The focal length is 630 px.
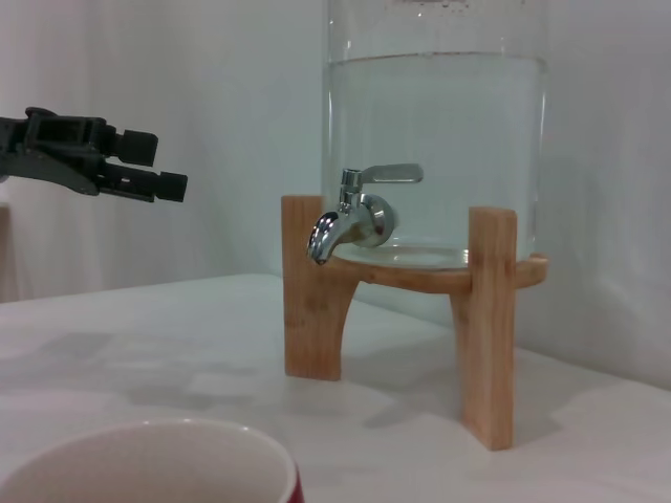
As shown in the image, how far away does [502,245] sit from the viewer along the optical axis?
14.41 inches

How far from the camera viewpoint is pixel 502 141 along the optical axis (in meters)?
0.391

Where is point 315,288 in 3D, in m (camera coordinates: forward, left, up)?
(0.479, 0.021, -0.025)

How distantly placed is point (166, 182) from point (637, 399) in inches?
14.84

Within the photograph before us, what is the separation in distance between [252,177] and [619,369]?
1.868 ft

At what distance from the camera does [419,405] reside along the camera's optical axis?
466 mm

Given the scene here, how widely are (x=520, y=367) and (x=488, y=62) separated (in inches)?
11.01

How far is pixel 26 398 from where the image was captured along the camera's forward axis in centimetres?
46.3

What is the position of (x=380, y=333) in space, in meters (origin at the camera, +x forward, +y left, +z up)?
(0.640, -0.037, -0.080)

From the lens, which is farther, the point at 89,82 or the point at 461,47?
the point at 89,82

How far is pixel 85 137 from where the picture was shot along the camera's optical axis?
36.1cm

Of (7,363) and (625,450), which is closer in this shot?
(625,450)

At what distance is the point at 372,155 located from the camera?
15.49 inches

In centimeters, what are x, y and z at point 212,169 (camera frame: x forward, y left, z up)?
(99.5, 20.5, 13.5)

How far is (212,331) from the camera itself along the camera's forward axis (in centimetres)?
63.5

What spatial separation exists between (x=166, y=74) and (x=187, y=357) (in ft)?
2.175

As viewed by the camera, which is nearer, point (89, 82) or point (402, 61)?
point (402, 61)

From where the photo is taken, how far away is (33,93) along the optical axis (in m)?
1.584

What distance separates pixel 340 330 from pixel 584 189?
0.768ft

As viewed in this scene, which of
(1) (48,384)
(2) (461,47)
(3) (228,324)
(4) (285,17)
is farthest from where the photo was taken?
(4) (285,17)

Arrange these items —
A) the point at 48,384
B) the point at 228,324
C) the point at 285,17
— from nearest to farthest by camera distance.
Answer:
the point at 48,384 → the point at 228,324 → the point at 285,17

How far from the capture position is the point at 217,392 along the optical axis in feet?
1.578

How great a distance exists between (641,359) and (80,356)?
466 millimetres
